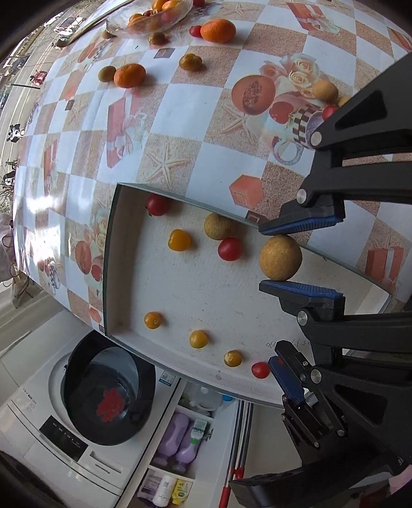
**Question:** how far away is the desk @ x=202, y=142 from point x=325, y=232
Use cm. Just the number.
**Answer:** 14.4

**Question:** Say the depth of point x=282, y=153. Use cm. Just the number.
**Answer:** 15.1

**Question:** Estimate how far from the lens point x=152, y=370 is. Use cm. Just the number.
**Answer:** 73.7

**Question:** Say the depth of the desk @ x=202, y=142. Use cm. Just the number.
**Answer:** 16.2

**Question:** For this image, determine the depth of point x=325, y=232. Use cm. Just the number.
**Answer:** 16.4

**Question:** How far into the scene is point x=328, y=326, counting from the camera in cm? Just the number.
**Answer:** 6.1

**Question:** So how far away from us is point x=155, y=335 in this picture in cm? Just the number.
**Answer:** 24.7

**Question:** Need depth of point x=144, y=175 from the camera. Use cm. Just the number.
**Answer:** 18.4

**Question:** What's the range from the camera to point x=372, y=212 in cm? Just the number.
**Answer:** 14.4

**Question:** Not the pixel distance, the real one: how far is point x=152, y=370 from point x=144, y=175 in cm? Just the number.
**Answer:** 83.4

